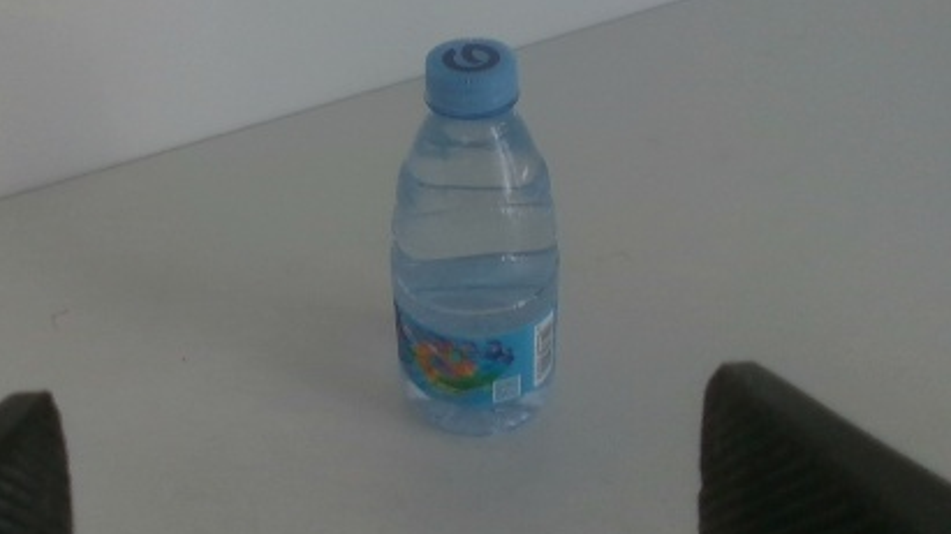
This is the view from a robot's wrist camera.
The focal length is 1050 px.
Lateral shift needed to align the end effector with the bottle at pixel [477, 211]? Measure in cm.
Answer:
3.8 right
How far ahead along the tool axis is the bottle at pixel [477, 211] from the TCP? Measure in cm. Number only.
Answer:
25.0
